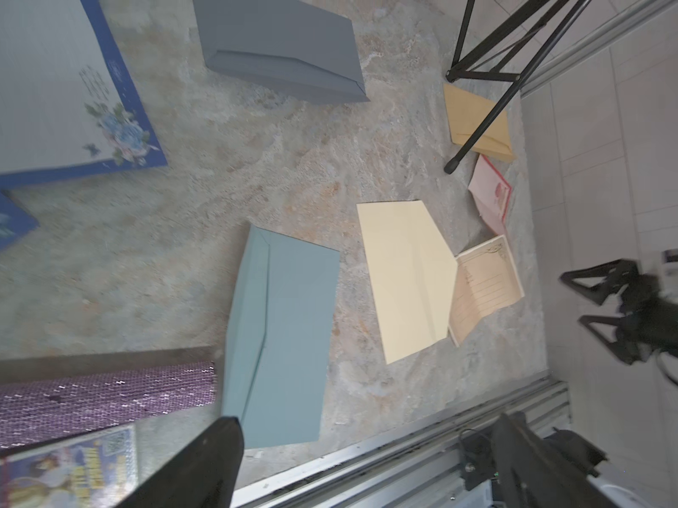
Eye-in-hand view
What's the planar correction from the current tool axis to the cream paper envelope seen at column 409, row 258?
You'd move 6.6 centimeters right and 10.3 centimeters down.
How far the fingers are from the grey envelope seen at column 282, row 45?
42.6 centimeters from the fingertips.
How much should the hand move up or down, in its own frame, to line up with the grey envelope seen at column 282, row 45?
The gripper should go 16.2 centimeters up.
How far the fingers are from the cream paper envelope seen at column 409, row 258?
36.4 centimeters from the fingertips.
